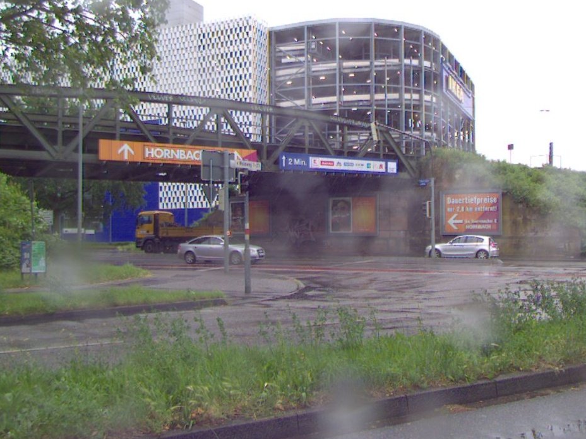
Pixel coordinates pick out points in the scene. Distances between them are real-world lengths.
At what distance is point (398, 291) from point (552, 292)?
6.87 metres

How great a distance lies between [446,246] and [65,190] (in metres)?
43.2

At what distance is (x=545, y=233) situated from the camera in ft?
127

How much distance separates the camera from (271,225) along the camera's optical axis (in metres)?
46.9

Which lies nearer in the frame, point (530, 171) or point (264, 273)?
point (264, 273)

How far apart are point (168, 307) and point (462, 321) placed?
7.86 meters

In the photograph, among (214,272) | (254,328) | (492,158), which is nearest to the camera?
(254,328)

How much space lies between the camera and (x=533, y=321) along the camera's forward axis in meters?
7.80

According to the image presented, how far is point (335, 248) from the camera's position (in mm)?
43530

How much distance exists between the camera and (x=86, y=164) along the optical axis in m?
38.1

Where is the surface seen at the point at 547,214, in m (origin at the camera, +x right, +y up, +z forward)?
(15.87, 0.34, 38.63)

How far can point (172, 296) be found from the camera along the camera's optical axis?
13407mm

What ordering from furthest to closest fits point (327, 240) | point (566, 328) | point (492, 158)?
point (327, 240) > point (492, 158) > point (566, 328)

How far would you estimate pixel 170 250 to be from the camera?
33.0 m

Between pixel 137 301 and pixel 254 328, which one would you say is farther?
pixel 254 328

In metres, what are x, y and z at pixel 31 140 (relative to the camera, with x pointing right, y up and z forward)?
(-13.39, 3.88, 31.91)

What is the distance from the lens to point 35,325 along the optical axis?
11.3 meters

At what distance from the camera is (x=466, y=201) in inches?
1593

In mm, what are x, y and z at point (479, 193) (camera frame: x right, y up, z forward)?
(12083, 1618, 40133)

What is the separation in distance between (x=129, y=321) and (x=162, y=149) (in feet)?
72.4

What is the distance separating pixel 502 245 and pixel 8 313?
1339 inches

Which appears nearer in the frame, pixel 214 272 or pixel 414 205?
pixel 214 272

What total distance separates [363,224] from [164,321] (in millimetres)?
31259
